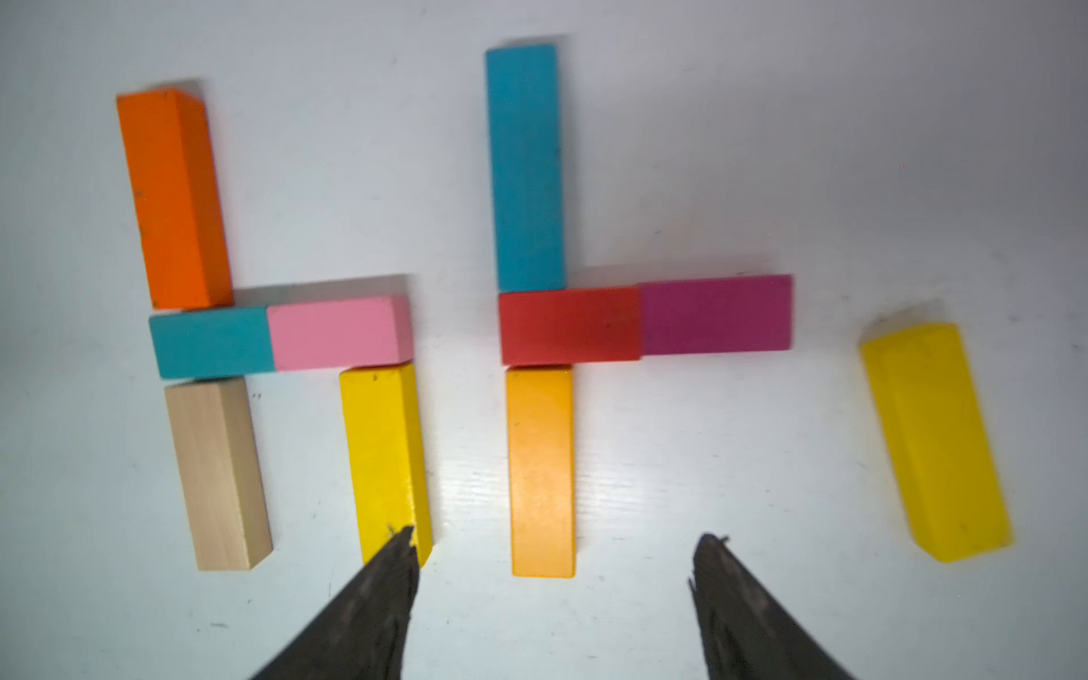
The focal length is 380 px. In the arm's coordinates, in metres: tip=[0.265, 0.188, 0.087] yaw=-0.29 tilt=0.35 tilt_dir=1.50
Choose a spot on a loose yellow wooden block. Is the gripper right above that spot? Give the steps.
Loose yellow wooden block: pixel (935, 441)
Going straight down, the gripper lands at: (556, 443)
Error right in the picture ~ 0.150 m
Error up in the picture ~ 0.008 m
Picture right, in the arm's axes = (cos(yaw), sin(yaw)) = (cos(-0.29), sin(-0.29)) = (0.958, -0.286)
Picture up, in the arm's axes = (-sin(yaw), cos(yaw)) = (0.286, 0.958)
Move = error right * picture right + error up * picture up = 0.150 * (0.958, -0.286) + 0.008 * (0.286, 0.958) = (0.146, -0.035) m
Goal = tip + move = (0.265, 0.188) + (0.146, -0.035) = (0.411, 0.153) m
Length of the move = sqrt(0.146**2 + (-0.035)**2) = 0.150 m
Lined up (within 0.02 m)? 0.150 >= 0.02, so no
